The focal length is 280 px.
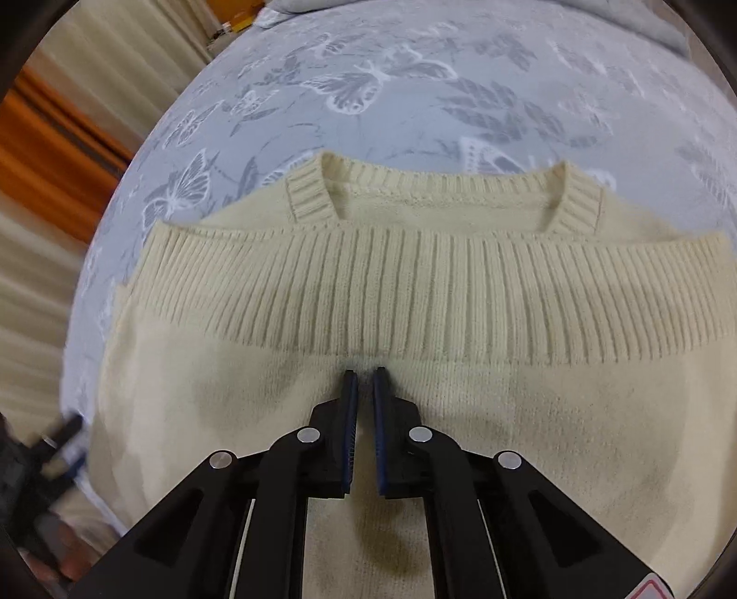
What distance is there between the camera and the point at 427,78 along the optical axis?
7.03 inches

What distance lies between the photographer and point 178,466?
123 millimetres

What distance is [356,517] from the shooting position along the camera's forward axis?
0.313 ft

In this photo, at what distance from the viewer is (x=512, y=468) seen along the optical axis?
6.2 centimetres

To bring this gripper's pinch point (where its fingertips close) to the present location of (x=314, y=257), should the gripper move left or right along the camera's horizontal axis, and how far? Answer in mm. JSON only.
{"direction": "left", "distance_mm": 28}

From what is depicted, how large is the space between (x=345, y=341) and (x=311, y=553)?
102 mm

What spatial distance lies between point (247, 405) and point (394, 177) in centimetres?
14.3

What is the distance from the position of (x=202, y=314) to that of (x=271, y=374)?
0.063 m

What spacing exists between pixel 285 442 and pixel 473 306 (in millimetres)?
89

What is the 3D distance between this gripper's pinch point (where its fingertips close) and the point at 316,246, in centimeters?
7.5

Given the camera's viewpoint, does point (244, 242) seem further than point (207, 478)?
Yes

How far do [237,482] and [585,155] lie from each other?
0.771ft

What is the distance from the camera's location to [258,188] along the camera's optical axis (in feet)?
0.573

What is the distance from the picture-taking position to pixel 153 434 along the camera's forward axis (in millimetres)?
135

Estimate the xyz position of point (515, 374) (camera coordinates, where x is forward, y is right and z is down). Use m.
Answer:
(0.102, 0.059, 0.026)

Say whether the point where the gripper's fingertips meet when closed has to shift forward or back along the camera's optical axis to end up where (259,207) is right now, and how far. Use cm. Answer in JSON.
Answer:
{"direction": "forward", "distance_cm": 3.4}

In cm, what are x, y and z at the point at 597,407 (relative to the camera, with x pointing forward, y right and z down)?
(8.6, 9.6, 4.0)

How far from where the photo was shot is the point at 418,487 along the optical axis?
6.5 cm

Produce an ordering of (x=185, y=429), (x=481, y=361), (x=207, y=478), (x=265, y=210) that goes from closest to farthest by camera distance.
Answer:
(x=207, y=478) → (x=481, y=361) → (x=185, y=429) → (x=265, y=210)

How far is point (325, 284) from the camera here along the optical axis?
0.433ft

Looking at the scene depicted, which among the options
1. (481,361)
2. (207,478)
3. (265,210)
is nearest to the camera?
(207,478)

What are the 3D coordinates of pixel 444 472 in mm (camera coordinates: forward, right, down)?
(62, 19, 41)

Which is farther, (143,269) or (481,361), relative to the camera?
(143,269)

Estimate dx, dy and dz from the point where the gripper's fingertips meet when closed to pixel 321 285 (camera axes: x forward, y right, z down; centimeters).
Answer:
(0.3, -2.3, -4.8)

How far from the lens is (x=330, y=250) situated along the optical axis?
0.451 feet

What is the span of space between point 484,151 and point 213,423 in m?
0.215

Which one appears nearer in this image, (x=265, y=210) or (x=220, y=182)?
(x=265, y=210)
